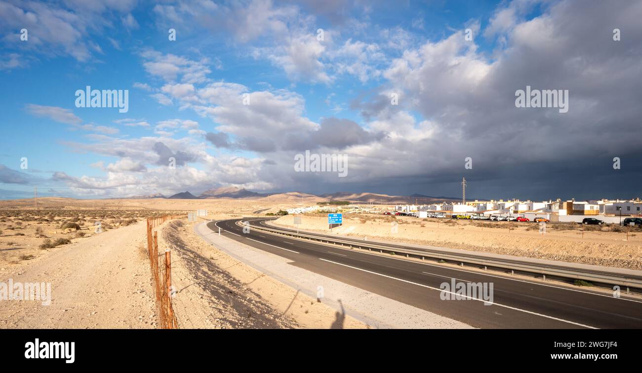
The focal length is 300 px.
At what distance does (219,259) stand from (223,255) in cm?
176

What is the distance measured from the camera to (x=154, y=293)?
11.5m

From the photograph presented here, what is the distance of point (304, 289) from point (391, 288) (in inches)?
181

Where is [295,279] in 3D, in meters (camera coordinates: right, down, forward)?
(-1.59, 5.72, 18.14)

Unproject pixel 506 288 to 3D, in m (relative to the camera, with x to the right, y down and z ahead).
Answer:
(9.43, 5.18, 15.01)

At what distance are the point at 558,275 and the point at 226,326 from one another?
1797 centimetres

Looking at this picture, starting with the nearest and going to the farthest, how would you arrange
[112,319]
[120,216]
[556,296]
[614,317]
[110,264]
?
[112,319], [614,317], [556,296], [110,264], [120,216]

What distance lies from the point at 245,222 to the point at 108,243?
50597mm

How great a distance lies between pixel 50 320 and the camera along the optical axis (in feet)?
27.4

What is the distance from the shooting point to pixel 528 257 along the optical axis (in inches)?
1074

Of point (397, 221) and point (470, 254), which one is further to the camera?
point (397, 221)

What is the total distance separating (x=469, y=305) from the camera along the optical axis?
12227 mm

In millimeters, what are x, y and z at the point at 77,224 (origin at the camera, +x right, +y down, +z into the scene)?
(-32735, 5108, 39750)

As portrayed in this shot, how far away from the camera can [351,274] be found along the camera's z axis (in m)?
18.7

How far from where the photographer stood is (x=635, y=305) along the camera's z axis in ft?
39.8

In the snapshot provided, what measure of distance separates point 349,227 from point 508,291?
134ft

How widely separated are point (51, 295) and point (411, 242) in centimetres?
3620

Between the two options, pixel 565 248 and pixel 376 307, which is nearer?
pixel 376 307

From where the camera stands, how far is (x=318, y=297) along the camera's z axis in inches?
566

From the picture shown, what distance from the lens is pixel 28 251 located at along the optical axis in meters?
21.5

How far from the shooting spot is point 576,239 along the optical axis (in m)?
31.0

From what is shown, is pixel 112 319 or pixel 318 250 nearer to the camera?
pixel 112 319

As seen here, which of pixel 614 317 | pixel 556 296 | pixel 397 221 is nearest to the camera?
pixel 614 317
